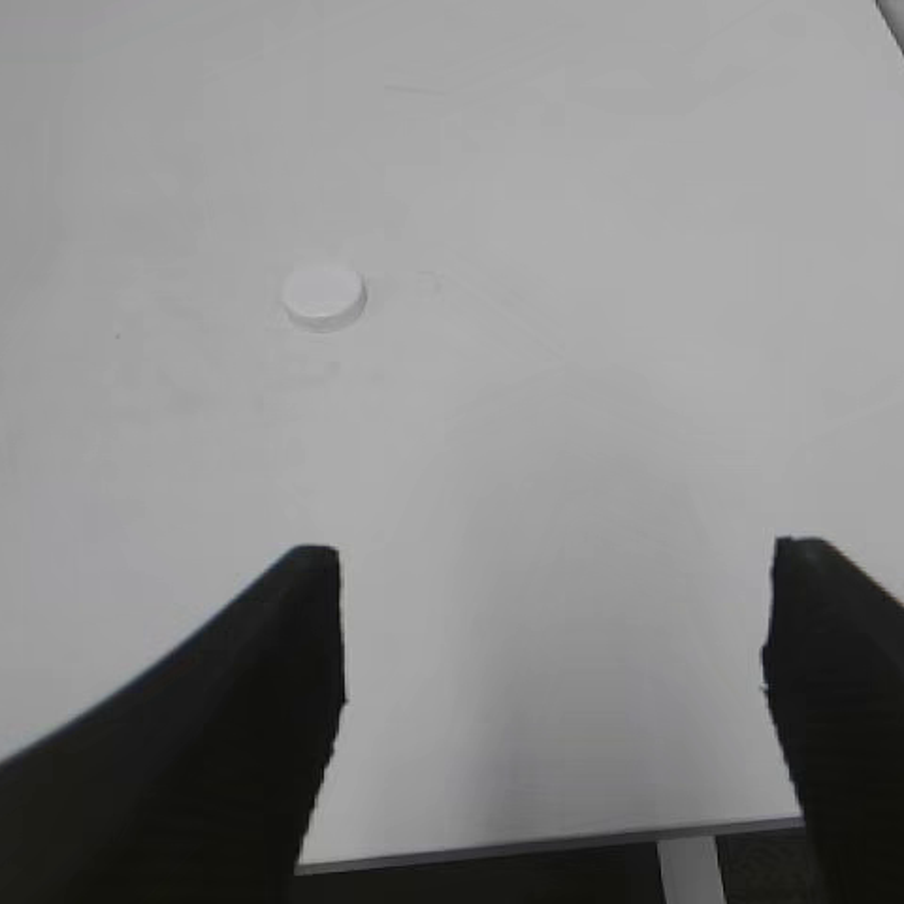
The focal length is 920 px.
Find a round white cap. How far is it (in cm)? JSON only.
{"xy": [324, 296], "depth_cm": 43.7}
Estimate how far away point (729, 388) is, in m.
0.420
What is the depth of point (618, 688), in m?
0.337
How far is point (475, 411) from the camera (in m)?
0.408
